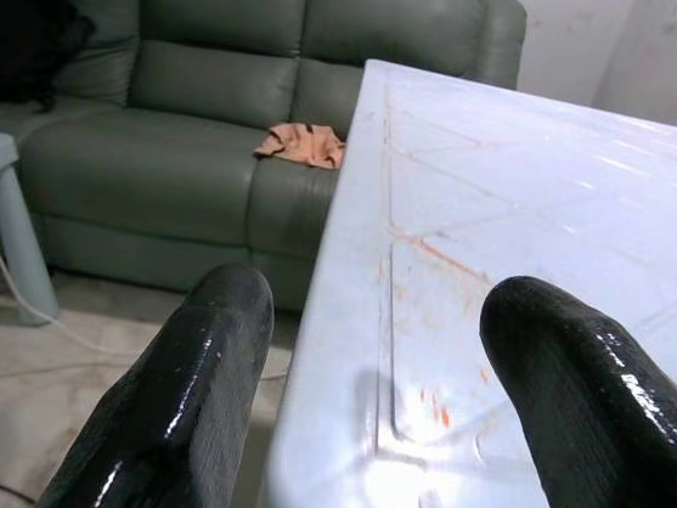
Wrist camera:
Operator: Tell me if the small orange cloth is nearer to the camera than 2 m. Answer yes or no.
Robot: yes
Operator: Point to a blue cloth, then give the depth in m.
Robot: blue cloth not visible
